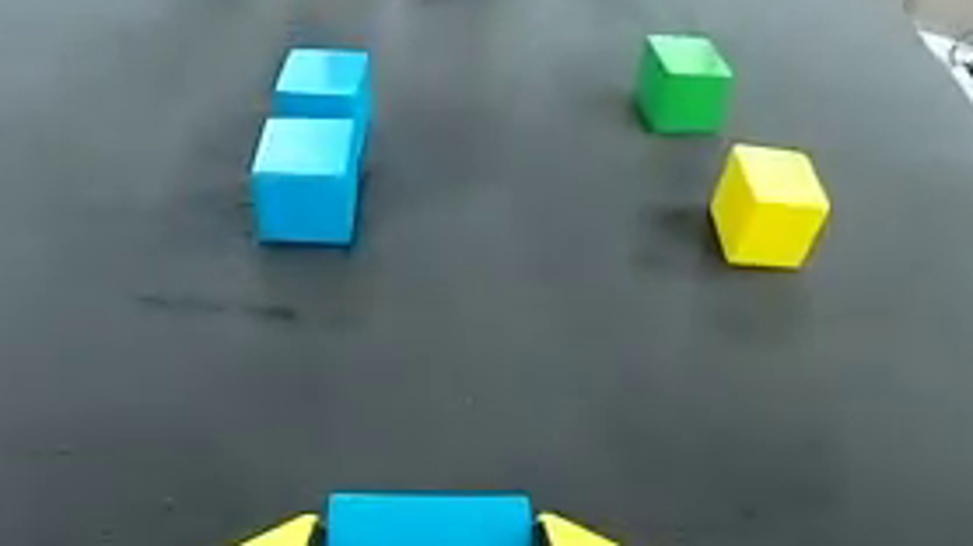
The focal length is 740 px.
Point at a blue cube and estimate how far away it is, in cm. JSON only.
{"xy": [309, 159], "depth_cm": 22.7}
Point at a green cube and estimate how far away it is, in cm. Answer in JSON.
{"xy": [684, 92], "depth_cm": 28.0}
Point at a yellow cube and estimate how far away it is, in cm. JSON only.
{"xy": [768, 204], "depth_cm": 22.3}
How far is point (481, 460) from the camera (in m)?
0.190
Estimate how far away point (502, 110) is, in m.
0.299
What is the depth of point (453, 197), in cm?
26.1
